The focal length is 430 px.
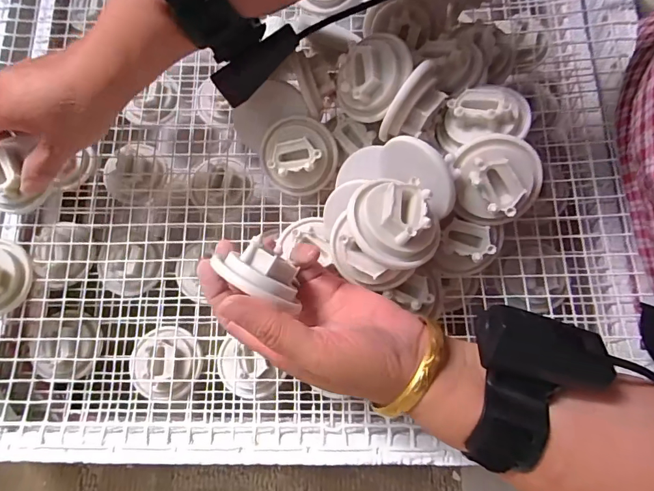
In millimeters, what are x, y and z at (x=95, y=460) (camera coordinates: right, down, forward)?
(-170, 158, 309)

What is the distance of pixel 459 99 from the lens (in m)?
0.315

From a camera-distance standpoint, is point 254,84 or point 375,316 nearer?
point 375,316

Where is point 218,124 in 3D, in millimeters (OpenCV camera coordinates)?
(-116, -129, 451)

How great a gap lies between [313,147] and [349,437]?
0.220 meters

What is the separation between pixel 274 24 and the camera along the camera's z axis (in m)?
0.313

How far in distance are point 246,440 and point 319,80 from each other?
28.4 centimetres

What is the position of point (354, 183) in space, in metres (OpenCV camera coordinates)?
(0.019, -0.045, 0.308)

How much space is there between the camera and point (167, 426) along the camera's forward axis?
12.54 inches

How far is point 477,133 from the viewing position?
31.2 cm

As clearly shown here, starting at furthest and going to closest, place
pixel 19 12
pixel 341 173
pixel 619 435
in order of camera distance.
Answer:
pixel 19 12, pixel 341 173, pixel 619 435

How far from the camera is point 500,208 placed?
294 mm

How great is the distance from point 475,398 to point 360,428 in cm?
9.8

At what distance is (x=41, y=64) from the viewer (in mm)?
290

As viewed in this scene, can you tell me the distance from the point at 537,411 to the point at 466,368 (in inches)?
1.66

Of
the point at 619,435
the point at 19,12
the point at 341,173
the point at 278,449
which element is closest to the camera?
the point at 619,435

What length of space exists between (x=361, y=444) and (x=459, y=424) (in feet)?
0.286

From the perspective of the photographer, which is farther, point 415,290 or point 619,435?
point 415,290

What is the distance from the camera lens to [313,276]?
0.299 m

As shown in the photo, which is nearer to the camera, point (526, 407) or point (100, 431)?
point (526, 407)

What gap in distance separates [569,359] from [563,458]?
5.5cm

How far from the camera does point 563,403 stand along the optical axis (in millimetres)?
250

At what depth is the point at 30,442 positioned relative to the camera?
1.032 ft
